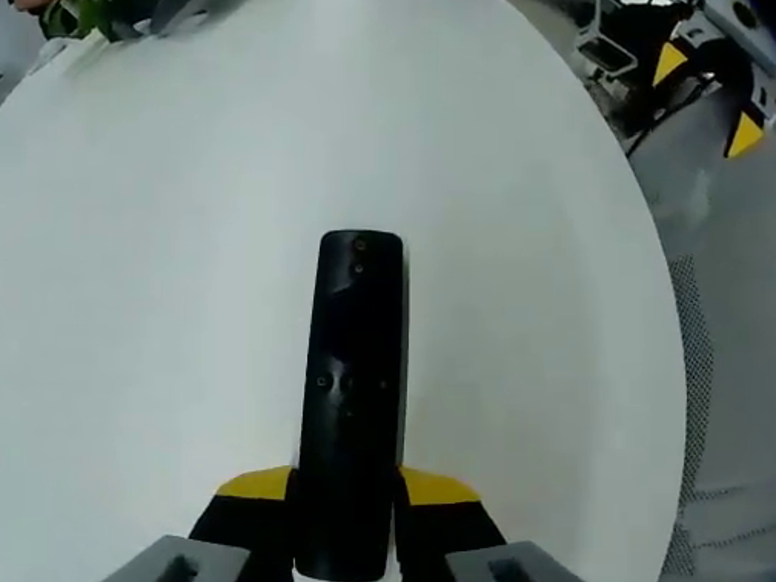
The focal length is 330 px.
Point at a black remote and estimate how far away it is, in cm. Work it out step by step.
Location: (351, 418)
Endpoints: (304, 401), (399, 410)
Apparent size = √((399 − 304)² + (410 − 401)²) = 95 px
True size ≈ 3.6 cm
Distance from the camera = focal length × true size ÷ apparent size = 330 × 3.6 ÷ 95 = 12.5 cm
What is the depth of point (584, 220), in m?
0.17
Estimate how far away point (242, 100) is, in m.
0.20
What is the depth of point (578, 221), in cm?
16.6
